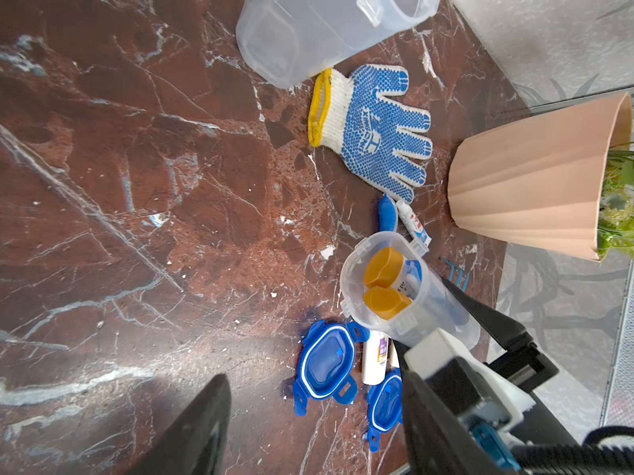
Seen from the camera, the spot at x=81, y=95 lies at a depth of 169 millimetres.
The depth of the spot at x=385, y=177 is 347 millimetres.
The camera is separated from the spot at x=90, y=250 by 181 millimetres.
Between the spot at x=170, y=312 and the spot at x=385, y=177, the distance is 279 millimetres.
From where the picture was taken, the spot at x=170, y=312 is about 215 millimetres away.
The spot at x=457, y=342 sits 157 millimetres from the camera.
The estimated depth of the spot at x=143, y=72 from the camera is 186 millimetres.
